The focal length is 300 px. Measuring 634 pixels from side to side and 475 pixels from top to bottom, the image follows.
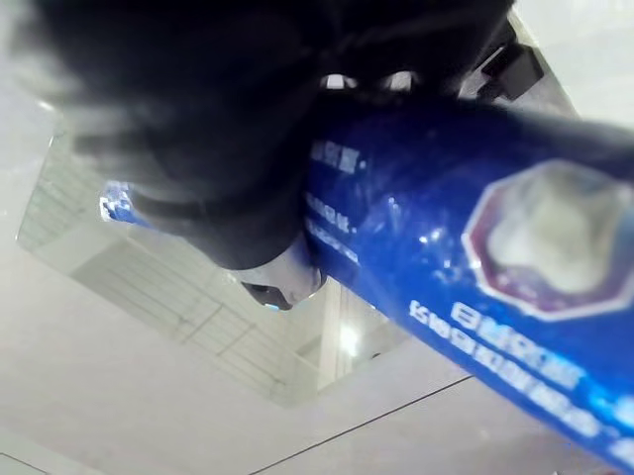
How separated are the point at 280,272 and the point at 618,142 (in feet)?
0.25

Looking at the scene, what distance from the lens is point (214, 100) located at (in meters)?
0.05

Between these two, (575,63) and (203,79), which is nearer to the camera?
(203,79)

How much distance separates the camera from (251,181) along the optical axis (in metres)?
0.06

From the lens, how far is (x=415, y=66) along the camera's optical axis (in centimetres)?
6.3

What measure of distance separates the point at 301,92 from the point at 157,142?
0.100 feet

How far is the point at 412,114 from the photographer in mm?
65

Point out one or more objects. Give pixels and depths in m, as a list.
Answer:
- blue tube [475,257]: 0.056 m

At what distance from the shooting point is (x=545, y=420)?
6.1cm

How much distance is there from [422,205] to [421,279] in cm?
1.7

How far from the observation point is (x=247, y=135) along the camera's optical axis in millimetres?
57

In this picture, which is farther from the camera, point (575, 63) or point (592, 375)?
point (575, 63)

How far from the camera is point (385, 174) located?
0.210ft

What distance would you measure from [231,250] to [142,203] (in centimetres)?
2.1

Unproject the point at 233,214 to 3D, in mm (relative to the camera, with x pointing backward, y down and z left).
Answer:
(-66, -8, 17)

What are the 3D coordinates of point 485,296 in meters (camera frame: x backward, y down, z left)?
(-0.056, 0.009, -0.034)

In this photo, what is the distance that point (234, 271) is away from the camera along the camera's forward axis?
77mm
